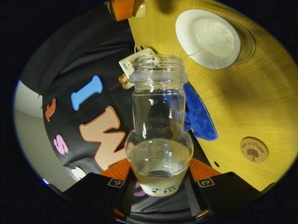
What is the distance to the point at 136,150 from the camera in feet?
0.273

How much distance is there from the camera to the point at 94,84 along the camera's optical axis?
55.2cm

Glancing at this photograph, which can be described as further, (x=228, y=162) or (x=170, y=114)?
(x=228, y=162)

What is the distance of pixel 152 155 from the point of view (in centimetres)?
7.8

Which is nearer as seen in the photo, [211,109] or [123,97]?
[211,109]

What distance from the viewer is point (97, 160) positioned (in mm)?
488

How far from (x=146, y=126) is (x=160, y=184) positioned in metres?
0.072

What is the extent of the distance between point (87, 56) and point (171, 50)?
0.544 meters

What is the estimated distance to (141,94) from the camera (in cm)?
7.6

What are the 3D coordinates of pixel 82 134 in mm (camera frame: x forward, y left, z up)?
(528, 444, -157)

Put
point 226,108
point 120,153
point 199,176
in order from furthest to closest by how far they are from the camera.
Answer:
point 120,153 → point 226,108 → point 199,176

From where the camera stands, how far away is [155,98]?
74mm

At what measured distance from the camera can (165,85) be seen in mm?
71

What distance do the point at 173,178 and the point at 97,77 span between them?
66.8cm

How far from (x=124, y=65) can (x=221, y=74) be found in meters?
0.328

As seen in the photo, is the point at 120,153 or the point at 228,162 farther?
the point at 120,153

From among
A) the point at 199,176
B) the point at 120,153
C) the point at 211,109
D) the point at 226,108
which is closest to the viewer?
the point at 199,176

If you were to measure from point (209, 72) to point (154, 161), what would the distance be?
0.742 feet

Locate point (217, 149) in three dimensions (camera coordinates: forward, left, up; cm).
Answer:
(33.2, -29.9, -19.0)

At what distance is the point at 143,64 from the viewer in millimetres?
71

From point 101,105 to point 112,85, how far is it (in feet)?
0.499

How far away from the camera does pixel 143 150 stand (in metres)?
0.081

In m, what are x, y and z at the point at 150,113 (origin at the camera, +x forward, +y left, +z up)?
(0.078, -0.001, -0.002)
